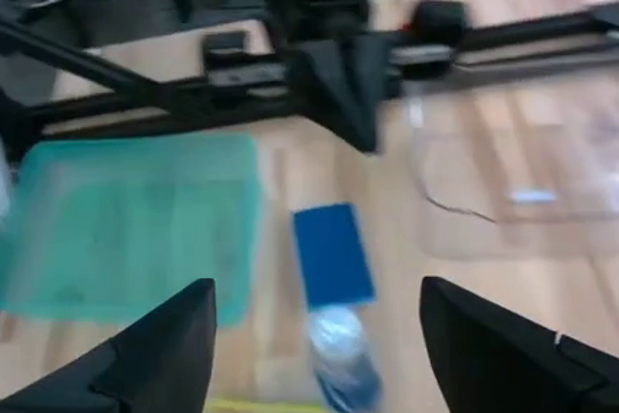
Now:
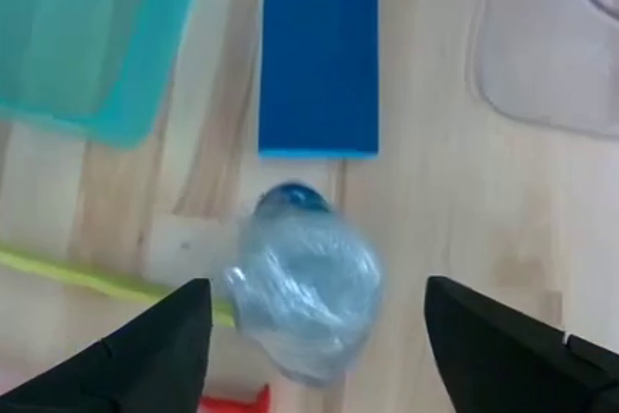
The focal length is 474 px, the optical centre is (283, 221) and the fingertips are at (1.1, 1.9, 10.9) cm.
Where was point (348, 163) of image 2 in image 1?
[360, 310]
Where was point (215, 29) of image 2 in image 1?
[270, 248]
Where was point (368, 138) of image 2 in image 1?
[368, 287]
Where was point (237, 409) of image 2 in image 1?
out of view
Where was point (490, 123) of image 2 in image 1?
[435, 264]
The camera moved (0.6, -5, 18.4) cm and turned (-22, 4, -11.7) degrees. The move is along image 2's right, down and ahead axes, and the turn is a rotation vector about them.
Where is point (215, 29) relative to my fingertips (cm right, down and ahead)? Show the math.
Same point in image 1: (270, 248)
Lens distortion: small
Without the rotation = (270, 248) rotated by (22, -4, 11.7) degrees = (249, 54)
Disparity in x = 249 - 215 = 34 px
Pixels from centre = 249 - 283 = -34 px
Depth = (focal length * move right - pixels from centre * move ahead) / disparity = (474 * 0.6 - (-34) * 18.4) / 34 = (284.4 - (-625.6)) / 34 = 910 / 34 = 26.8 cm
Right of the camera = (x - centre x) * depth / focal length = (215 - 283) * 26.8 / 474 = -3.8 cm
Down from the camera = (y - centre y) * depth / focal length = (29 - 221) * 26.8 / 474 = -10.9 cm
Offset = (right, down, depth) - fingertips = (-3.8, -10.9, 26.8) - (1.1, 1.9, 10.9) = (-4.9, -12.8, 15.9) cm
If I closed now, would that point be between the fingertips? no
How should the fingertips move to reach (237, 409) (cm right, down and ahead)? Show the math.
Same point in image 1: out of view, so can't triangulate
Depth ~ 22.7 cm
Right of the camera = (x - centre x) * depth / focal length = (237 - 283) * 22.7 / 474 = -2.2 cm
Down from the camera = (y - centre y) * depth / focal length = (409 - 221) * 22.7 / 474 = 9.0 cm
Offset = (right, down, depth) - fingertips = (-2.2, 9.0, 22.7) - (1.1, 1.9, 10.9) = (-3.3, 7.1, 11.8) cm
If I closed now, would that point be between the fingertips? no
